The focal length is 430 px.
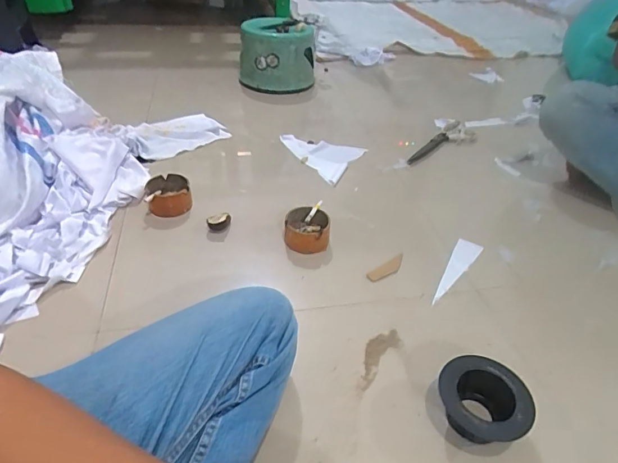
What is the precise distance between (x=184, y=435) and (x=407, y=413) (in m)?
0.29

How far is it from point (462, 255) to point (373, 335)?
0.27 m

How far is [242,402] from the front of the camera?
1.443 ft

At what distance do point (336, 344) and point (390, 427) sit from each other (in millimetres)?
136

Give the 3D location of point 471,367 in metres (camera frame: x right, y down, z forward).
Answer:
(0.209, 0.175, 0.550)

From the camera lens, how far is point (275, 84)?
1381mm

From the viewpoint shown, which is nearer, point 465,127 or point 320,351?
point 320,351

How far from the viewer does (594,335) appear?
2.213 feet

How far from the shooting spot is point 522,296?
0.74m

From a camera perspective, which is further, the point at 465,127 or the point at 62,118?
the point at 465,127

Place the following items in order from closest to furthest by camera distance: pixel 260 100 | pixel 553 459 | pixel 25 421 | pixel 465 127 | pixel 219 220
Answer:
pixel 25 421, pixel 553 459, pixel 219 220, pixel 465 127, pixel 260 100

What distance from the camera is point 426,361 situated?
0.61 m

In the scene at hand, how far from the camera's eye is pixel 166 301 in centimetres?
68.6

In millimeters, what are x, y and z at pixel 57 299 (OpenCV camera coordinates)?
(-388, 105, 660)

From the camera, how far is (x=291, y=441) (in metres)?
0.51

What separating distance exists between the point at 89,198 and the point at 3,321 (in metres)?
0.29

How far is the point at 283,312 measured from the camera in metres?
0.52

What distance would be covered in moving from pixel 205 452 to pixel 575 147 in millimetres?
938

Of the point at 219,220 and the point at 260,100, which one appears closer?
the point at 219,220

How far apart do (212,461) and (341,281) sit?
0.38 m

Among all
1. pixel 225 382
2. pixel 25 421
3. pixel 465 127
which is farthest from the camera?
pixel 465 127

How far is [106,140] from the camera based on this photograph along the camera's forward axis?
0.92 meters

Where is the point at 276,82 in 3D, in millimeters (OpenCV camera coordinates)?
(-105, -479, 1374)
